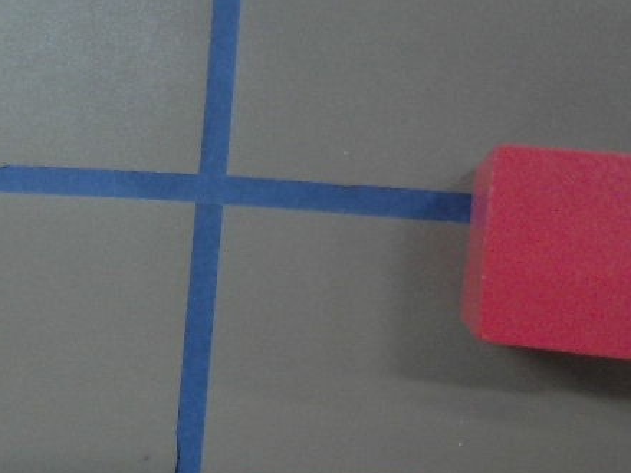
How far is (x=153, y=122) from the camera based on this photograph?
237mm

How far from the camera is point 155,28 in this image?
0.237m

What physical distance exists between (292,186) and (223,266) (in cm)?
3.7

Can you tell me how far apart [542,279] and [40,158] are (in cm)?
17.8

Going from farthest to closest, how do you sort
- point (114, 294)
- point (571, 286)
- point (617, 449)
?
point (114, 294), point (617, 449), point (571, 286)

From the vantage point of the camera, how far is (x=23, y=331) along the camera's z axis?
0.242 meters

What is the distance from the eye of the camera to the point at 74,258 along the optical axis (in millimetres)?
240

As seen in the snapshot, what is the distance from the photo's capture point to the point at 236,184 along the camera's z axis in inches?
9.15

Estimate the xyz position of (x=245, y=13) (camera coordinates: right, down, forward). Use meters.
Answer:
(-0.025, -0.078, 0.233)

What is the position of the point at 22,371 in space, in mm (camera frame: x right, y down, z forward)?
(-108, 50, 242)

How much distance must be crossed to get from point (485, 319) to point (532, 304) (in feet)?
0.040

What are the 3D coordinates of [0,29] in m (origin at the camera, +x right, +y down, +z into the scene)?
(-0.118, -0.078, 0.245)

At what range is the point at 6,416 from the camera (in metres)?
0.243

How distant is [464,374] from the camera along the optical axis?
22.2 centimetres

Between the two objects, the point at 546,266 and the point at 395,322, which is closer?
the point at 546,266

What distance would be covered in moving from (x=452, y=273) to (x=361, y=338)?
0.037 metres

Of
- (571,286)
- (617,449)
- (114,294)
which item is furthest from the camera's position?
(114,294)

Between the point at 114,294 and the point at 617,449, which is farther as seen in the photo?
the point at 114,294

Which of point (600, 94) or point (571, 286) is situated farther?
point (600, 94)

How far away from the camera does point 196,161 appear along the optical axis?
0.769ft

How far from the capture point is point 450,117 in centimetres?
22.3

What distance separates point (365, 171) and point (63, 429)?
5.62 inches

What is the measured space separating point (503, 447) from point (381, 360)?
0.048m
